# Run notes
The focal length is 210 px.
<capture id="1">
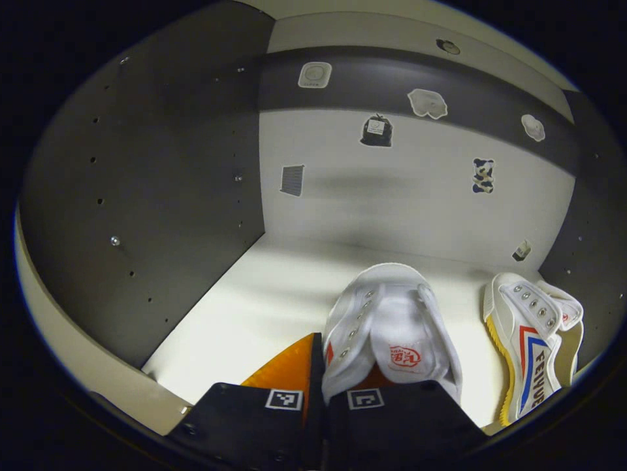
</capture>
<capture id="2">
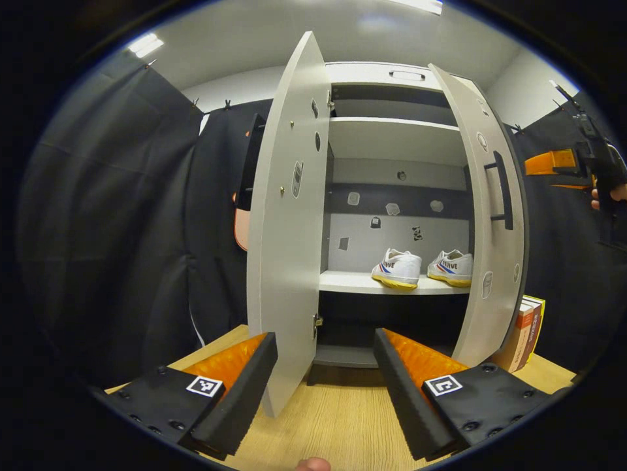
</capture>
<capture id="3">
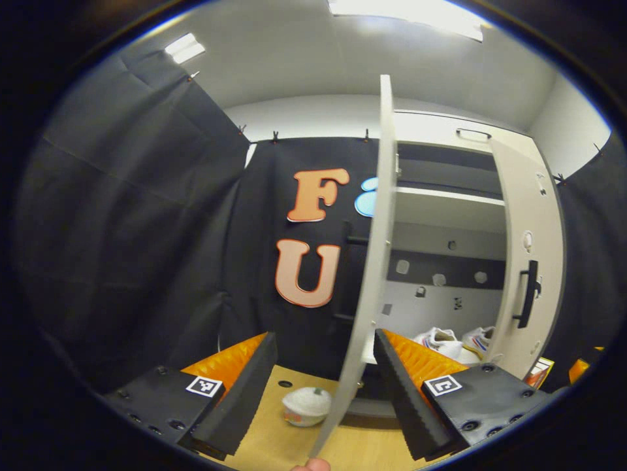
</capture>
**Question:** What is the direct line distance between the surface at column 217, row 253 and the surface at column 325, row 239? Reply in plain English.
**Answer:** Best guess: 49.4 centimeters.

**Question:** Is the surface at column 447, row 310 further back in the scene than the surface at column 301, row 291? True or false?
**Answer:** false

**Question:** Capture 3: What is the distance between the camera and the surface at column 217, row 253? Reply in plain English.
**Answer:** Its depth is about 87.0 centimeters.

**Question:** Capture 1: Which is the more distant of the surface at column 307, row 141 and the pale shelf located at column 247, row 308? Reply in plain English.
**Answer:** The farther one is the surface at column 307, row 141.

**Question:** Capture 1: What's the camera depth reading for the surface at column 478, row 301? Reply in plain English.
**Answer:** Looks like 18.6 centimeters.

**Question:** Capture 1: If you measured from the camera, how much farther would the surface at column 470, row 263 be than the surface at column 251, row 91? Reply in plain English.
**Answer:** Close to 7.4 centimeters.

